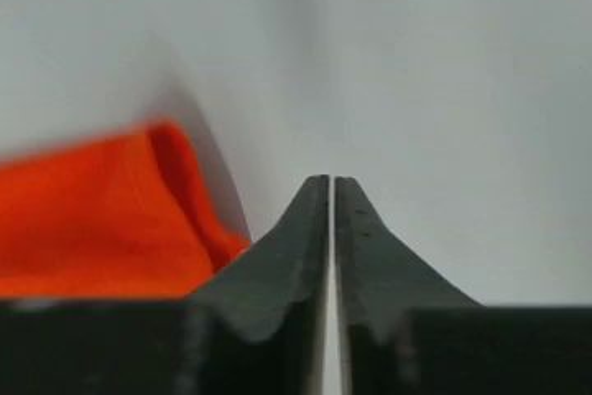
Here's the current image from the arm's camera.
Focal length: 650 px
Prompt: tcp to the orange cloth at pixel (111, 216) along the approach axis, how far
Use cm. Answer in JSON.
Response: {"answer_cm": 3.5}

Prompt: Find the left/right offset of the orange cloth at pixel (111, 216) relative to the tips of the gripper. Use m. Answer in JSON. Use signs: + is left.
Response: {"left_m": 0.079}

